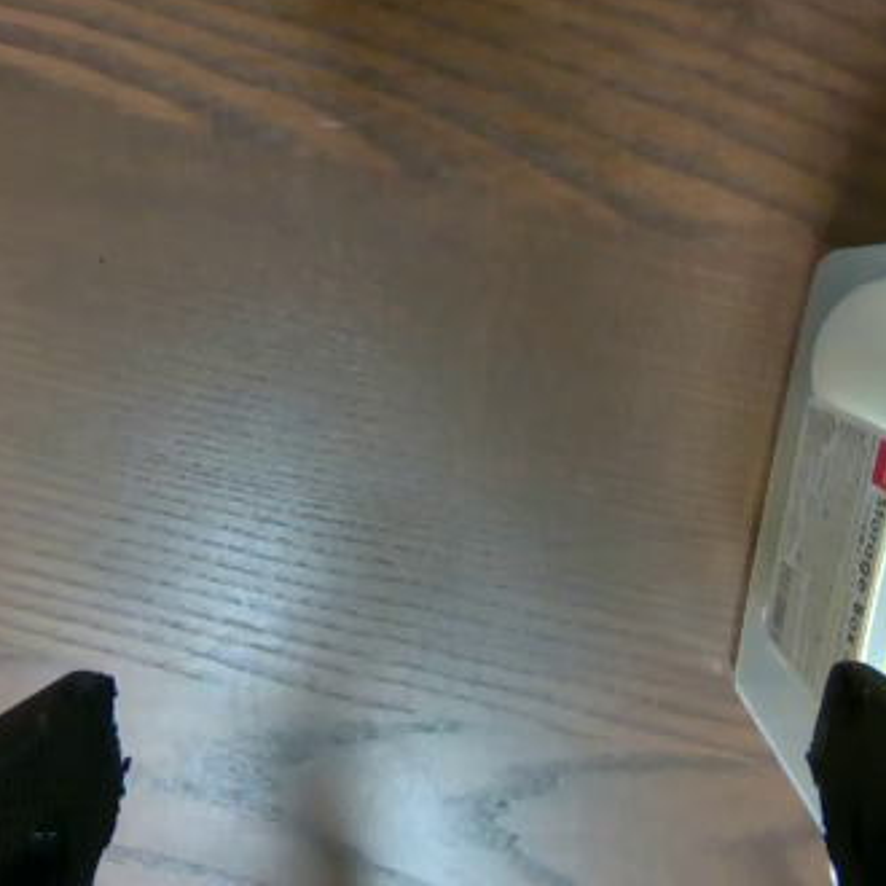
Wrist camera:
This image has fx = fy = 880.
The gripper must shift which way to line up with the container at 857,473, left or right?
right
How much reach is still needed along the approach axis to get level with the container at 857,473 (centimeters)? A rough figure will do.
13cm
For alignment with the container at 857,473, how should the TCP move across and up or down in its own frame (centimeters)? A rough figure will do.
right 11cm, down 5cm
